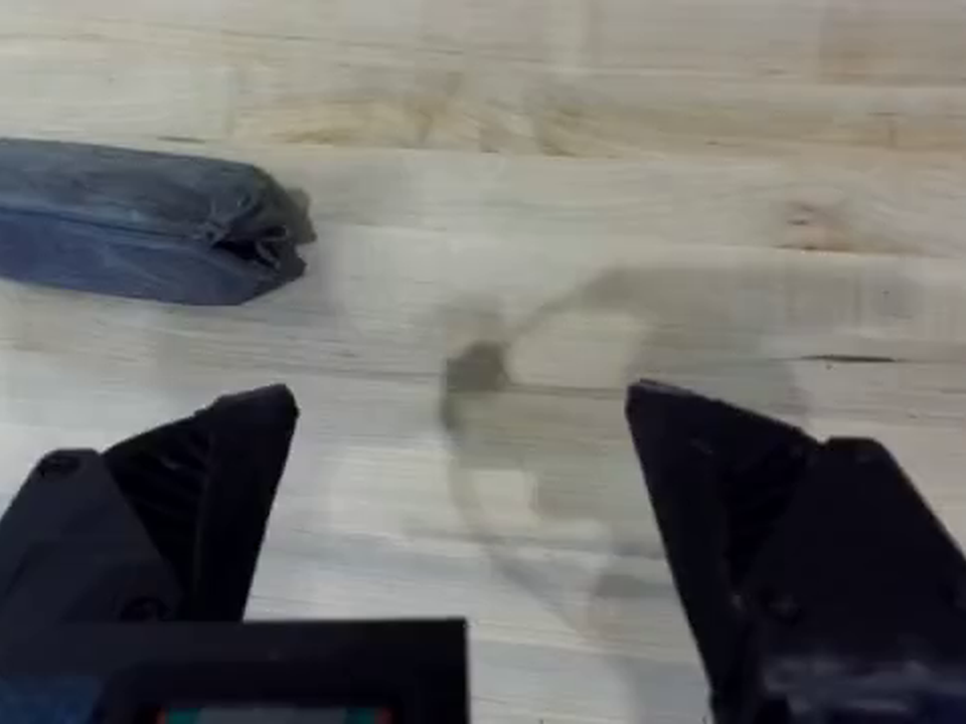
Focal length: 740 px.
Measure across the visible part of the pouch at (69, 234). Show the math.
Physical size ≈ 8.0 cm
Opposite edges: (64, 286), (80, 146)
Size in pixels = √((80 - 64)² + (286 - 146)²) = 141 px
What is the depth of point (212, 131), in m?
0.442
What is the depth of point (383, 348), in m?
0.431
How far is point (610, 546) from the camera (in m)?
0.417
